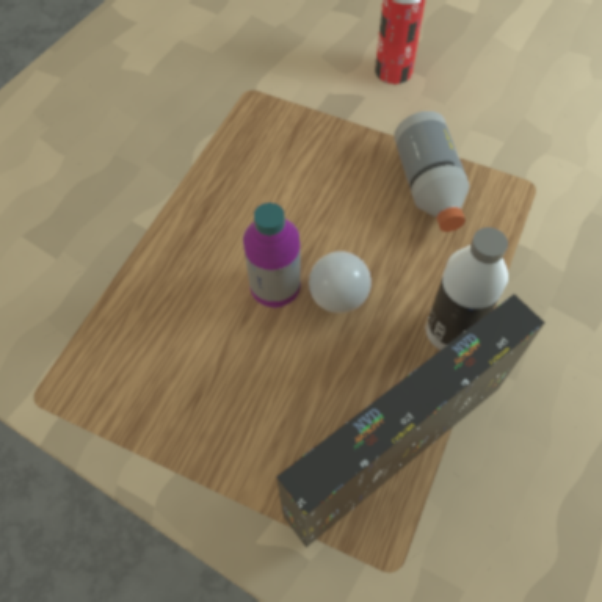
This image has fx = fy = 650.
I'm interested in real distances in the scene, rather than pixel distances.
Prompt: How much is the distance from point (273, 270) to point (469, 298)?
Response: ~19 cm

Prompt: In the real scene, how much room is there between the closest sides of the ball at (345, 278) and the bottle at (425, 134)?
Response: ~10 cm

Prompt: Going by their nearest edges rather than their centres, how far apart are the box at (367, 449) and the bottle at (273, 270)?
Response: ~18 cm

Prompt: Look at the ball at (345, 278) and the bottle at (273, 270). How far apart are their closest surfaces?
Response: ~1 cm

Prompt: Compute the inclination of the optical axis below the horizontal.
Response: ~61°

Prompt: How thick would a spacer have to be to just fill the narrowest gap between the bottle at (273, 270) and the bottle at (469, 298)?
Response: ~15 cm

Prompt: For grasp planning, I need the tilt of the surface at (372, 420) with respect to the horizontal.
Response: ~0°

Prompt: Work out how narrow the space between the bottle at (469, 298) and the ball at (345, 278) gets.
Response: ~7 cm

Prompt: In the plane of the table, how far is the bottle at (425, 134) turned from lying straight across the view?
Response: ~80°

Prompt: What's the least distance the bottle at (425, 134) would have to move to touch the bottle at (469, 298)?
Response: ~9 cm

